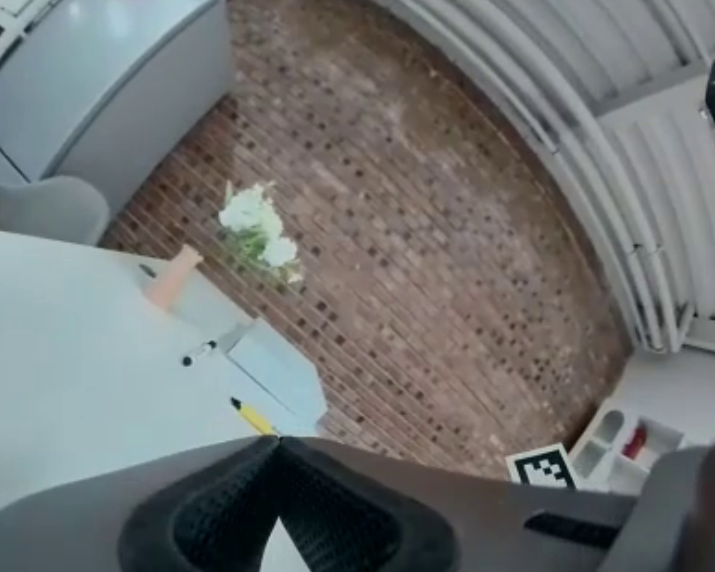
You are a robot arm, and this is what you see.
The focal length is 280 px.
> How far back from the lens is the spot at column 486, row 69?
approx. 132.8cm
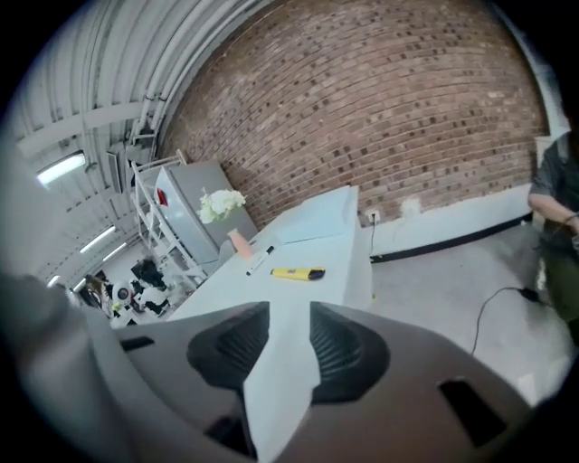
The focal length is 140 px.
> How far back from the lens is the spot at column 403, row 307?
approx. 68.0cm
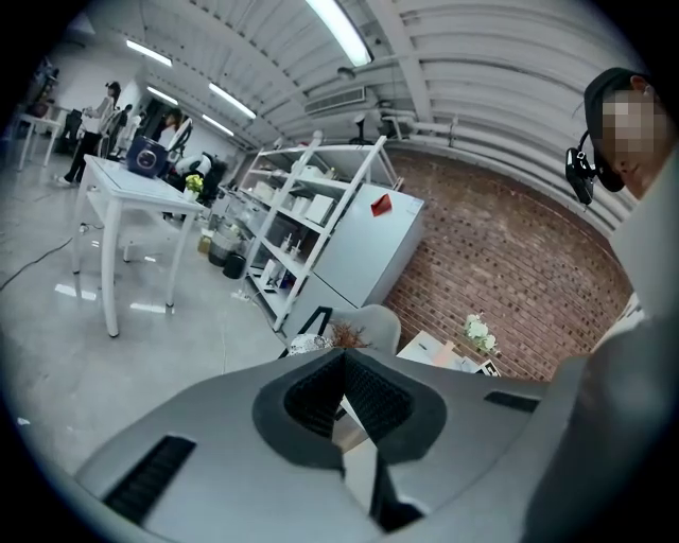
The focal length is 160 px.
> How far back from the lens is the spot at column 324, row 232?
approx. 126.9cm
